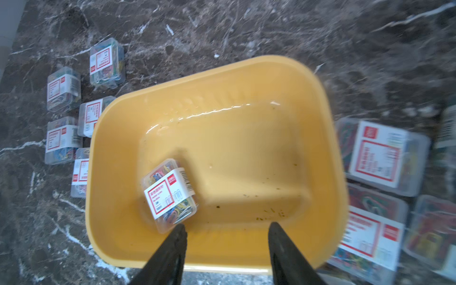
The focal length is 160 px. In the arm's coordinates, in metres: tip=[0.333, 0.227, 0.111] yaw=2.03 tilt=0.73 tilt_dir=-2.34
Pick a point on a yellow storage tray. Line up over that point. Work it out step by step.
Yellow storage tray: at (241, 120)
Spot straight below the gripper: (251, 206)
Error right in the picture ≈ -0.011 m
Error up in the picture ≈ 0.098 m
Picture right, in the arm's axes = (cos(yaw), sin(yaw)) = (cos(2.03), sin(2.03)) = (-0.443, 0.896)
Picture up, in the arm's axes = (-sin(yaw), cos(yaw)) = (-0.896, -0.443)
Move = error right * picture right + error up * picture up = -0.011 * (-0.443, 0.896) + 0.098 * (-0.896, -0.443) = (-0.083, -0.053) m
Goal = tip + move = (0.333, 0.227) + (-0.083, -0.053) = (0.250, 0.174) m
Length of the move = sqrt((-0.083)^2 + (-0.053)^2) = 0.098 m
Already lined up (within 0.02 m)? 0.098 >= 0.02, so no
